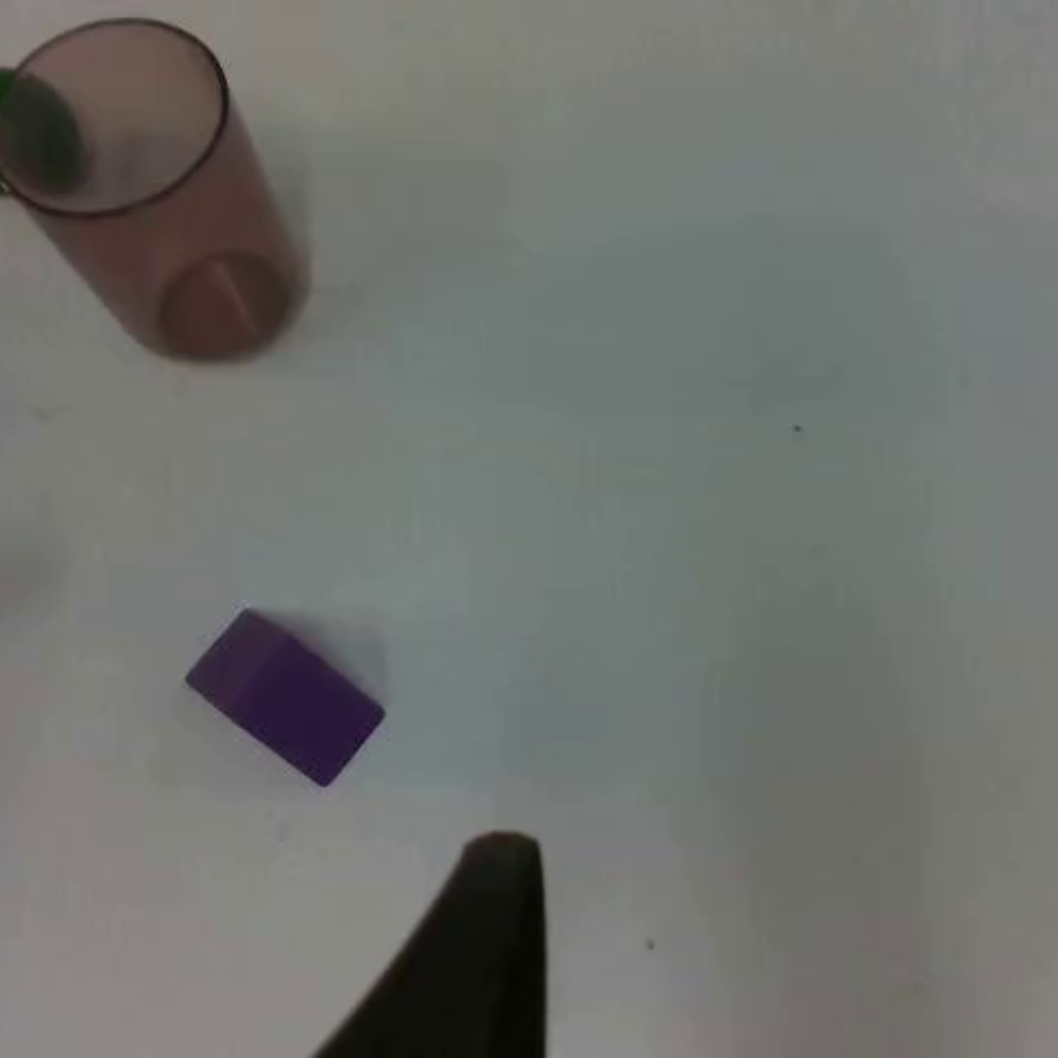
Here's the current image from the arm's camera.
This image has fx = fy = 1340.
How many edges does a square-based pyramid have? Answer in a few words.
Eight edges
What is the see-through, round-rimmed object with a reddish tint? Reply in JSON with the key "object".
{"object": "cup"}
What length does the purple block located at (287, 697) have? (in millimeters) No need to be exact. Digits only.
56
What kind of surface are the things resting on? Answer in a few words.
A plain, pale surface
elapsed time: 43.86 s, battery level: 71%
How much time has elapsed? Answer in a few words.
43.86 s
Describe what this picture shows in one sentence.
A clear reddish cup and a small purple block sit on a pale surface, with a green object partly visible at the left edge and a dark pointed shape at the bottom.
